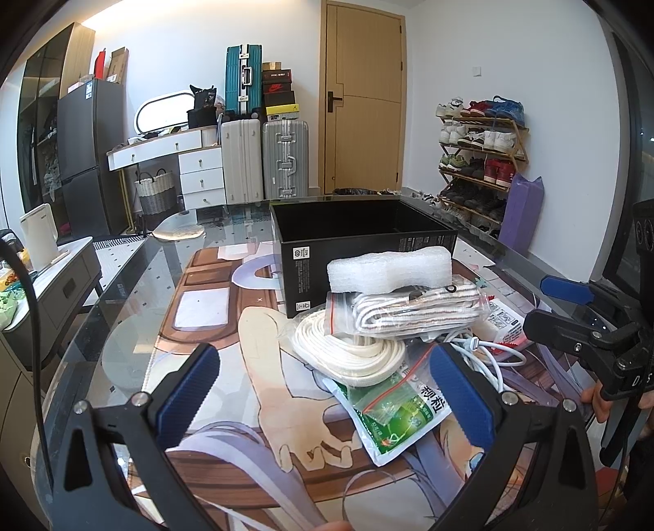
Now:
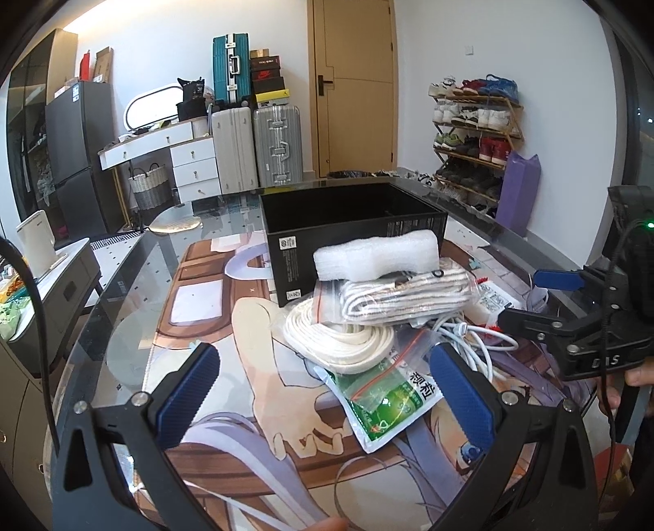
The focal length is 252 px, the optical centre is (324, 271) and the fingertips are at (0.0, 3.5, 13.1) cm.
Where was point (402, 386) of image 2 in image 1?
[412, 400]
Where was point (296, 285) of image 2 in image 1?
[306, 296]
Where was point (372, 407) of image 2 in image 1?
[384, 419]
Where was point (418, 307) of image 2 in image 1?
[430, 321]
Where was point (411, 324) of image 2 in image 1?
[422, 338]
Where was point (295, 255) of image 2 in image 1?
[308, 266]
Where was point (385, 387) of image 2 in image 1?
[396, 400]
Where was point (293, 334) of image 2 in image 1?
[303, 344]
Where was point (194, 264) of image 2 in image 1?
[200, 270]
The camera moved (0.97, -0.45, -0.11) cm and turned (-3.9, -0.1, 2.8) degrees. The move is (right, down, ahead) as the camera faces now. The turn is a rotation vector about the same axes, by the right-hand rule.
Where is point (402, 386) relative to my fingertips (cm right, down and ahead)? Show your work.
Same point in image 1: (412, 400)
Lens distortion: too large to triangulate
Depth ~ 13.6 cm
Right of the camera ~ 4.7 cm
Down from the camera ~ 7.0 cm
From the fingertips = (right, down, depth) - fingertips = (4.7, 7.0, 13.6) - (0.0, 3.5, 13.1) = (4.7, 3.5, 0.5) cm
Is that point where the fingertips would close? no
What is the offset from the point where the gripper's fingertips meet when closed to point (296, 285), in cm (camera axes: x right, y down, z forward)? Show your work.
Same point in image 1: (306, 296)
Lens distortion: small
With the camera's turn undone = (306, 296) rotated by (3.9, 0.1, -2.8) degrees = (307, 280)
Disparity in x = 307 - 296 = 11 px
Pixels from centre = 307 - 324 = -17 px
Depth = (focal length * move right - pixels from centre * move ahead) / disparity = (252 * 0.97 - (-17) * (-0.11)) / 11 = (244.44 - 1.87) / 11 = 242.57 / 11 = 22.1 cm
Right of the camera = (x - centre x) * depth / focal length = (296 - 324) * 22.1 / 252 = -2.5 cm
Down from the camera = (y - centre y) * depth / focal length = (285 - 271) * 22.1 / 252 = 1.2 cm
From the fingertips = (right, down, depth) - fingertips = (-2.5, 1.2, 22.1) - (0.0, 3.5, 13.1) = (-2.5, -2.3, 9.0) cm
Is that point where the fingertips would close? no
